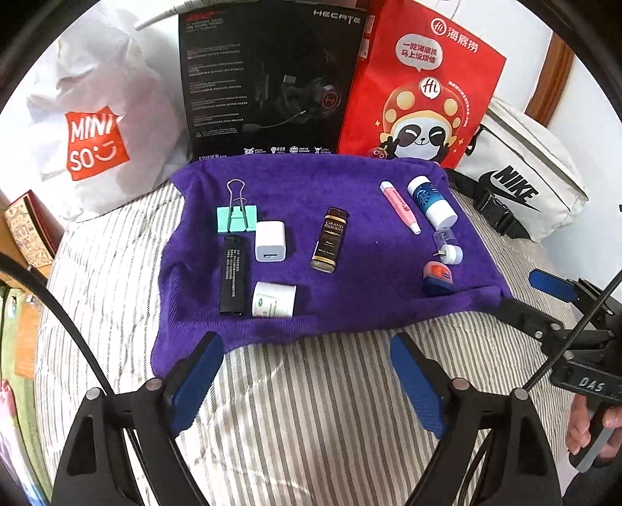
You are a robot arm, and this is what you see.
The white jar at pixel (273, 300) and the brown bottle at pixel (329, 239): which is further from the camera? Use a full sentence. Between the white jar at pixel (273, 300) and the brown bottle at pixel (329, 239), the more distant from the lens is the brown bottle.
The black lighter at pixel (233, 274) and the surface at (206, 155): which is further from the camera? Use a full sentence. Between the black lighter at pixel (233, 274) and the surface at (206, 155), the more distant from the lens is the surface at (206, 155).
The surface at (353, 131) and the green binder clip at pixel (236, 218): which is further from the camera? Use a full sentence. Between the surface at (353, 131) and the green binder clip at pixel (236, 218), the more distant from the lens is the surface at (353, 131).
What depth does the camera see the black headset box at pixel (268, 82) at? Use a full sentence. The black headset box at pixel (268, 82) has a depth from the camera of 8.4in.
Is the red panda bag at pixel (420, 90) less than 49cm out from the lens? yes
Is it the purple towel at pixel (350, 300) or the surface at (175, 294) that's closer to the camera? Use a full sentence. Of the purple towel at pixel (350, 300) and the surface at (175, 294), the lower depth value goes to the surface at (175, 294).
